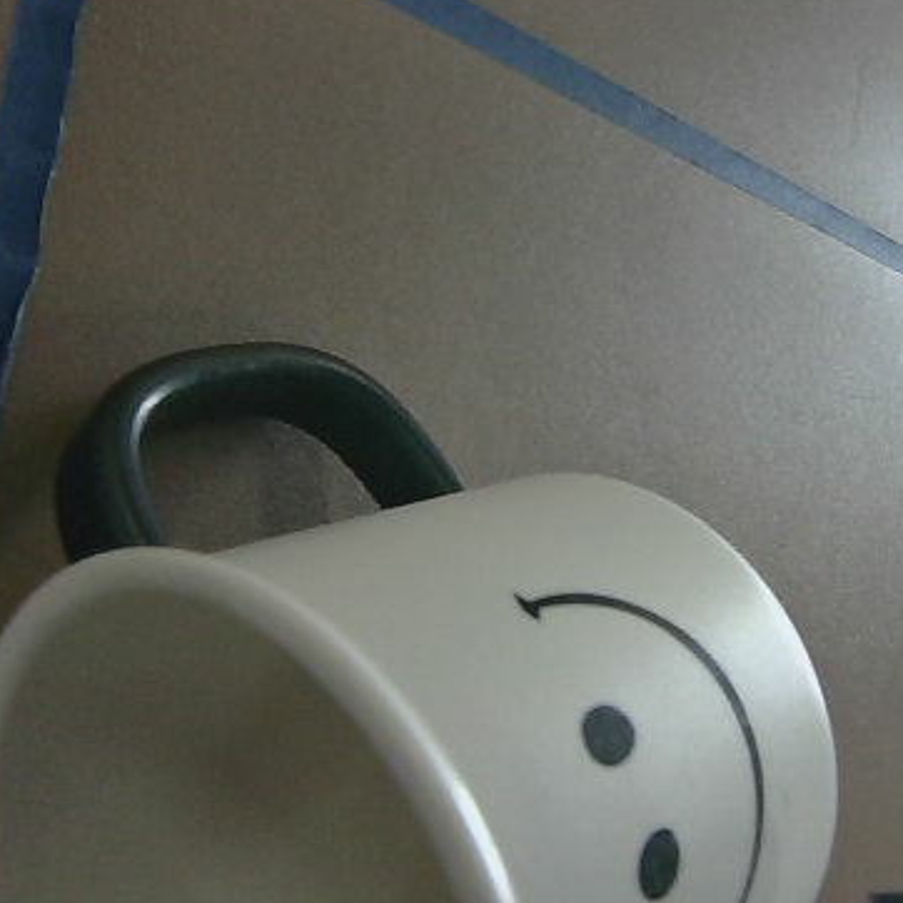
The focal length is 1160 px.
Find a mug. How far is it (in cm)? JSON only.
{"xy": [522, 699], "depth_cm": 12.9}
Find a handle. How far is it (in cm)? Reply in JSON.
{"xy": [305, 387], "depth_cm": 20.3}
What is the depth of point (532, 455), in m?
0.254
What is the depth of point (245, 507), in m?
0.199
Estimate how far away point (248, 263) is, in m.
0.203
